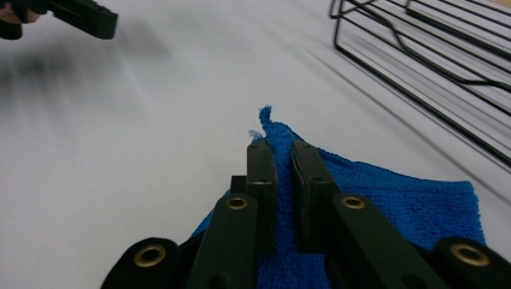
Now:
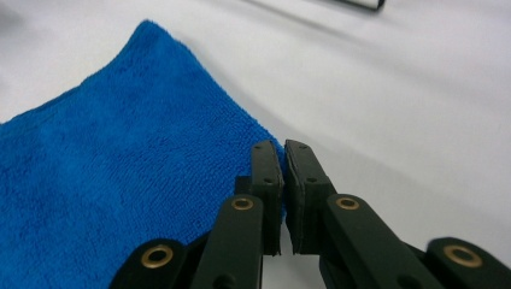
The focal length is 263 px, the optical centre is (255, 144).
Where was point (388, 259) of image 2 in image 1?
on the gripper
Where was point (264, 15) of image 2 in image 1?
[420, 144]
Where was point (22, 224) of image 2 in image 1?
out of view
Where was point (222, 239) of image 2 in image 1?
on the gripper
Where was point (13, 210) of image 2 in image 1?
hidden
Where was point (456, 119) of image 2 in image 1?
out of view
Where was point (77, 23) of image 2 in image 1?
[221, 75]
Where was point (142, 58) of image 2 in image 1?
hidden
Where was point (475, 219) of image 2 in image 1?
out of view
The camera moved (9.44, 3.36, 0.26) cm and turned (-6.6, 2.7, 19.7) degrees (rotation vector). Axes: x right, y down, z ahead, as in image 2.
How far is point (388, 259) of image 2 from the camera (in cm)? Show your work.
In image 1: it moves with the camera, so can't triangulate
Depth by eye ~ 5.0 cm
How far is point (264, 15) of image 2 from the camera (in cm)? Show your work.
In image 1: (420, 144)
Lens distortion: small
With the camera's turn undone = (420, 144) rotated by (6.6, -2.7, -19.7) degrees = (392, 61)
Disparity in x = 392 - 264 = 128 px
Pixels from centre = 392 - 255 = 137 px
Depth = (focal length * move right - pixels from centre * move ahead) / disparity = (263 * 9.44 - 137 * 0.26) / 128 = (2482.72 - 35.62) / 128 = 2447.1 / 128 = 19.1 cm
